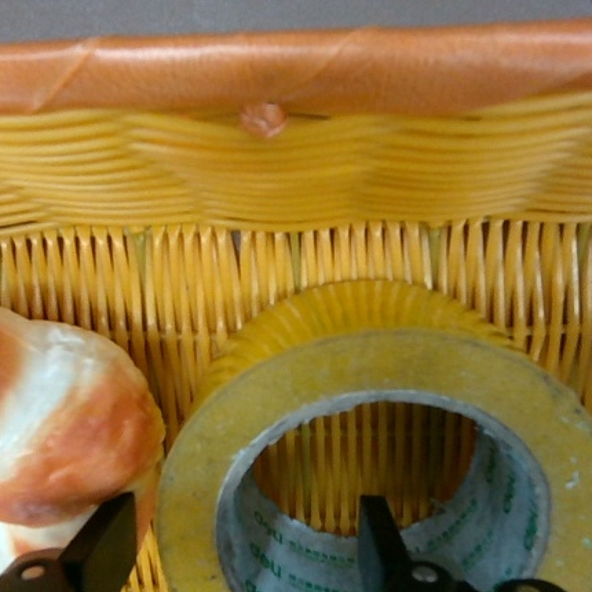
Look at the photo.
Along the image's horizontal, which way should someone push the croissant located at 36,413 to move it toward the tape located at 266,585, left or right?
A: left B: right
B
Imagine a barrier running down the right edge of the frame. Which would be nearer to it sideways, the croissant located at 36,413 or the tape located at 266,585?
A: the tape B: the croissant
A
